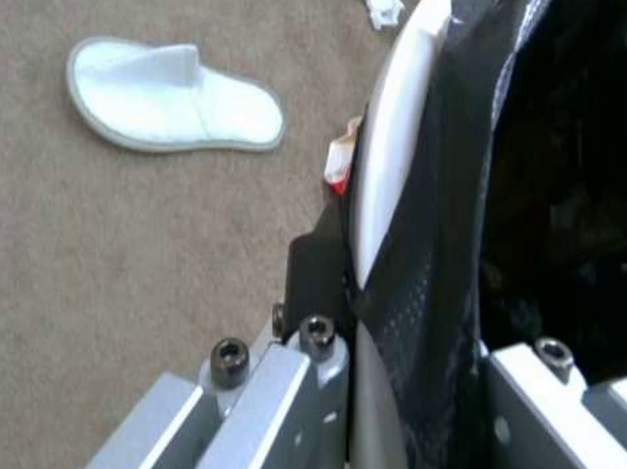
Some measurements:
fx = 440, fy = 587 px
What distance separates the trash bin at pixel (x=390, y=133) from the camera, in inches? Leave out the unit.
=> 4.5
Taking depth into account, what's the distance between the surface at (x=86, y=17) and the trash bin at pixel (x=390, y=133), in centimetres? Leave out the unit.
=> 51.3
